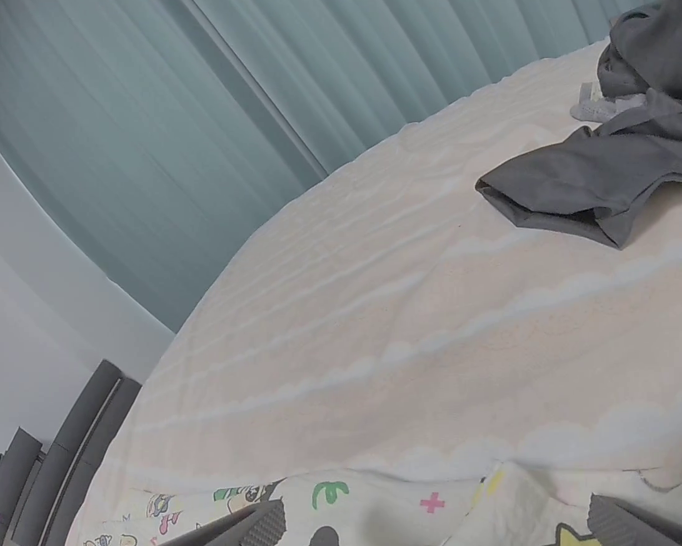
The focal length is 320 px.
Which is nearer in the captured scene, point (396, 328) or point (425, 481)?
point (425, 481)

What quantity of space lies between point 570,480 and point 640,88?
0.342 meters

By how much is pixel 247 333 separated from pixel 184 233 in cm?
162.3

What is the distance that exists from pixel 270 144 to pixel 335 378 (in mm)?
1414

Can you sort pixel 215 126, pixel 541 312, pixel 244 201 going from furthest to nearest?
1. pixel 244 201
2. pixel 215 126
3. pixel 541 312

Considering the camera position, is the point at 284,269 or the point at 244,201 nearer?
the point at 284,269

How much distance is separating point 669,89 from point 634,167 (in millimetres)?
96

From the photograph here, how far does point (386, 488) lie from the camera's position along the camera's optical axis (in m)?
0.111

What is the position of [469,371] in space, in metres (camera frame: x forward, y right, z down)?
(0.140, 0.060, 0.046)

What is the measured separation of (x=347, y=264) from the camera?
370mm

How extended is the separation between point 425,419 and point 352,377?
0.244 ft

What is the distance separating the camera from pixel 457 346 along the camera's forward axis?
159mm

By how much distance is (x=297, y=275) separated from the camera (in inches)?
18.56

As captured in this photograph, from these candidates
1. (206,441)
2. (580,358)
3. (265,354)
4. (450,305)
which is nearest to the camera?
(580,358)

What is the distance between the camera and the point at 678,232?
0.110 metres

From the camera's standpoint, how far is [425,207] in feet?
1.134

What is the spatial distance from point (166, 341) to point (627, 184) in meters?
2.573

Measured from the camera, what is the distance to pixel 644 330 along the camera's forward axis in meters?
0.091

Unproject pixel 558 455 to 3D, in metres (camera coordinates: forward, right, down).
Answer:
(0.082, 0.073, 0.061)

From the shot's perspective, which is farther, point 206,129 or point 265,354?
point 206,129

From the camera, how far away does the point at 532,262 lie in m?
0.168

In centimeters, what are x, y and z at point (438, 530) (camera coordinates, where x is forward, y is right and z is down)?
(8.7, 3.0, 8.9)

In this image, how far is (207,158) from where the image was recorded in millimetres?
1552
